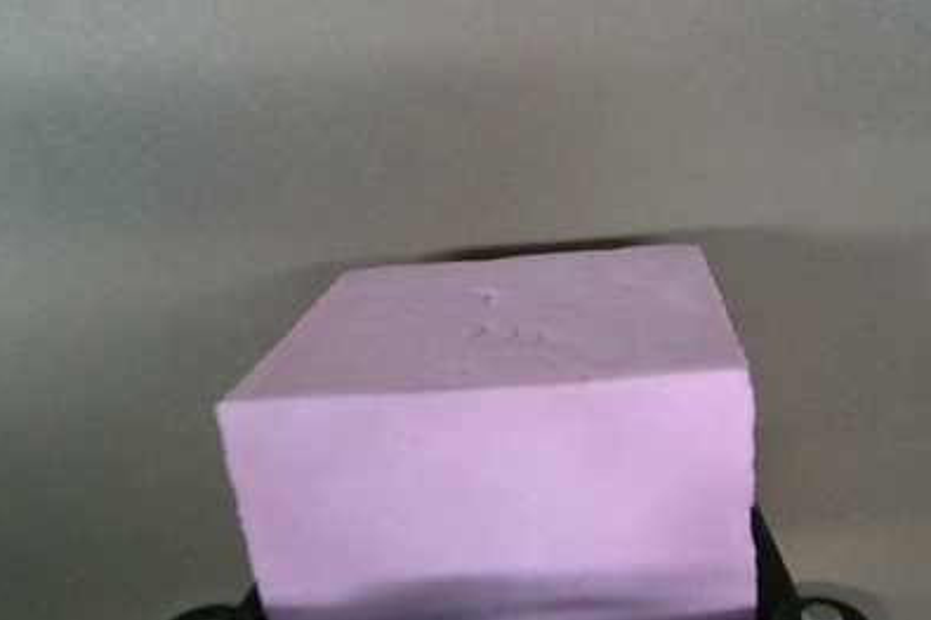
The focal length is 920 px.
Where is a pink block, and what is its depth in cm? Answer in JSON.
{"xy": [491, 470], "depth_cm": 10.7}
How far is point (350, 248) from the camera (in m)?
0.180
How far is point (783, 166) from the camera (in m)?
0.175
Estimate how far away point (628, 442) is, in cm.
10.7
